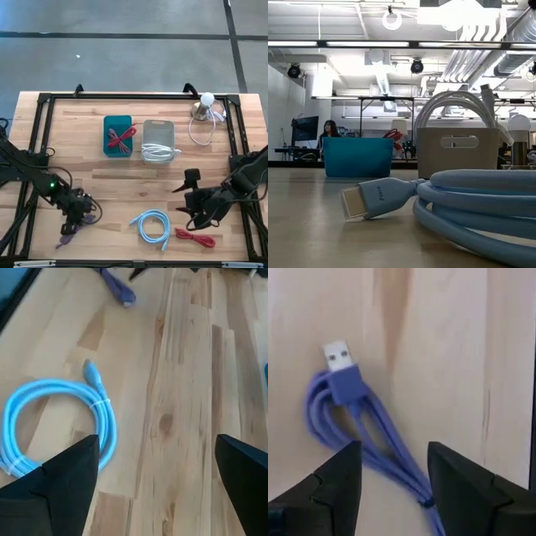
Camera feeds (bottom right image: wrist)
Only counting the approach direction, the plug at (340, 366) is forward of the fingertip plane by 0.020 meters.
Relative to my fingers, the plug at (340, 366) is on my left.
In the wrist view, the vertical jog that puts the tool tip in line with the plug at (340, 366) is 0.035 meters up.
